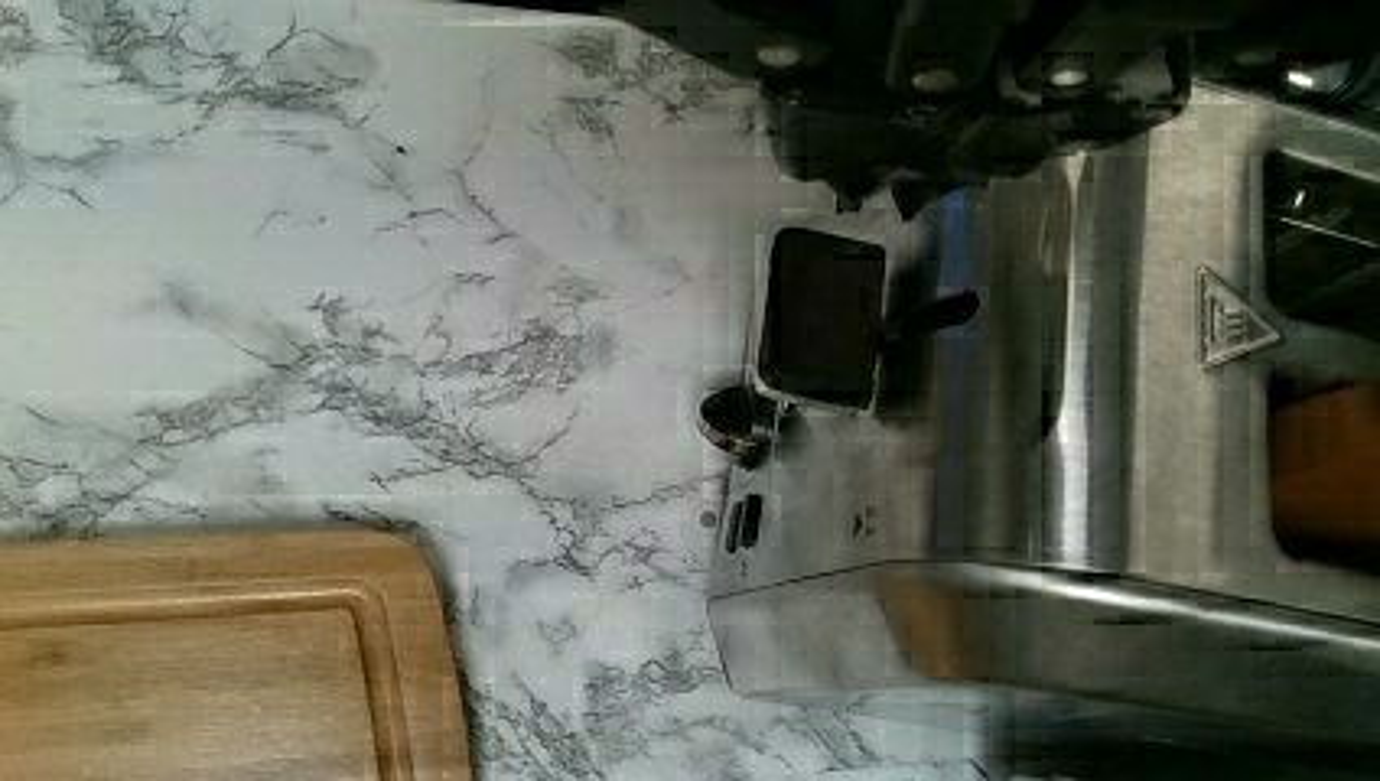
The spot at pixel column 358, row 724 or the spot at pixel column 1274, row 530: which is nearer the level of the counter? the spot at pixel column 358, row 724
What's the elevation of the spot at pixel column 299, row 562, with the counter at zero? approx. 19 mm
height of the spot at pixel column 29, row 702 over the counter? approx. 20 mm
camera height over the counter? approx. 346 mm
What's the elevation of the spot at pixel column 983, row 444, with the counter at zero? approx. 173 mm
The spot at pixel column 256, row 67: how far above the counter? approx. 0 mm
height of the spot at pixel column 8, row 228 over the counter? approx. 0 mm
